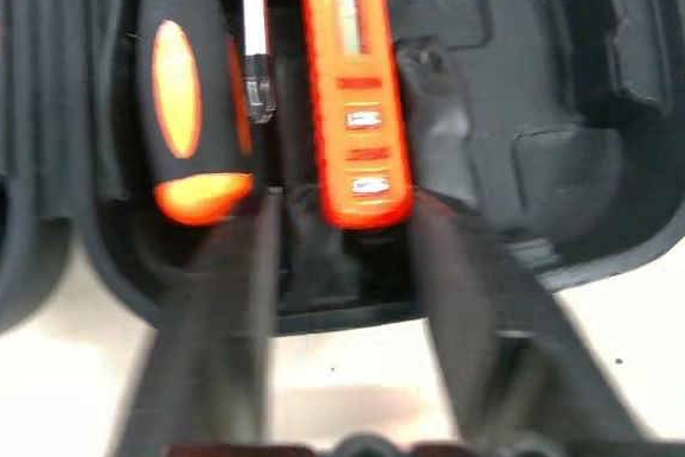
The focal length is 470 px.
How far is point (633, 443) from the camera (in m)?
0.046
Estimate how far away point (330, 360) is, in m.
0.114
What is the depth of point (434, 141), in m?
0.104
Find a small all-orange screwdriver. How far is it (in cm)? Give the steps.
Location: (351, 71)
Edges: (309, 64), (394, 54)
Size in pixels = sqrt((394 - 309)^2 + (64 - 54)^2) = 86 px
True size ≈ 1.8 cm
Distance from the camera = focal length * true size / size in pixels = 470 * 1.8 / 86 = 9.8 cm
